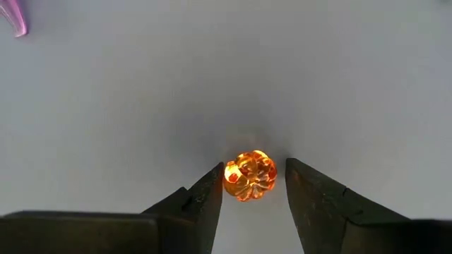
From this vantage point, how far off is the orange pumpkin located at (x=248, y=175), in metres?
0.104 metres
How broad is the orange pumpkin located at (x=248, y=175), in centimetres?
2.5 centimetres
